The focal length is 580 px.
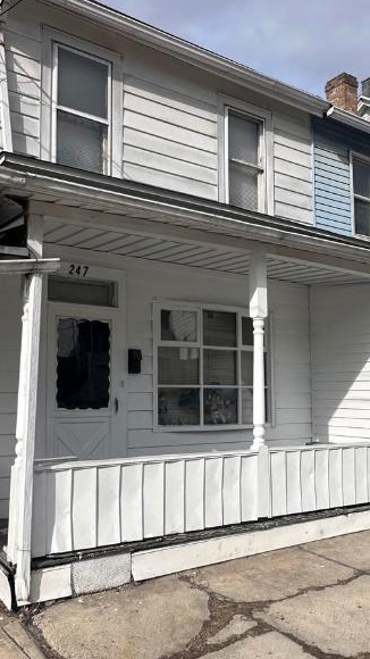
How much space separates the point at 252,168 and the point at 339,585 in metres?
5.40

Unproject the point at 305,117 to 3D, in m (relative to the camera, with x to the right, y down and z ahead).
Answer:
(1.76, -3.06, 8.54)

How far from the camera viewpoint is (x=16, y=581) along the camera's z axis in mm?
4234

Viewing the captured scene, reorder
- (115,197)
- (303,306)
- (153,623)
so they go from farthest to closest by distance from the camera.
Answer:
(303,306)
(115,197)
(153,623)

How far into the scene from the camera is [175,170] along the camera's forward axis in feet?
23.6

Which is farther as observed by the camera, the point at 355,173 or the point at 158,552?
the point at 355,173

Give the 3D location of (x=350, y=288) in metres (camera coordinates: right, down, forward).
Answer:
(2.41, -0.60, 8.45)

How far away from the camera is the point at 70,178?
15.3 feet

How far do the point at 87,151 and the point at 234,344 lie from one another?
3168 mm

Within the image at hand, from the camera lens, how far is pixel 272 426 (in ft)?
27.5

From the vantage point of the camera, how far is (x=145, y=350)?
713 cm

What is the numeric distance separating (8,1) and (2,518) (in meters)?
5.21

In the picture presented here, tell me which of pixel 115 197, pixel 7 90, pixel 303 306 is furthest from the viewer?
pixel 303 306

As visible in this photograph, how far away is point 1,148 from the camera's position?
591 cm

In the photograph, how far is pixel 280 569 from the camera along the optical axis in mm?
5225

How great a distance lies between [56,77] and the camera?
6.42 m

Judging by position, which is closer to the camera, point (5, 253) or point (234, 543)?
point (5, 253)

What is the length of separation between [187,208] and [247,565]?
11.1ft

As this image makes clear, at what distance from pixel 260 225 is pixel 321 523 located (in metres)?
3.30

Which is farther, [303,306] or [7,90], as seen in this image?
[303,306]

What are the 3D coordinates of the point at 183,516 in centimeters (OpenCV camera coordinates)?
(-2, 172, 526)

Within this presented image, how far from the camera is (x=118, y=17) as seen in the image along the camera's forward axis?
6.56 meters

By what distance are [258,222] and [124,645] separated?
408cm
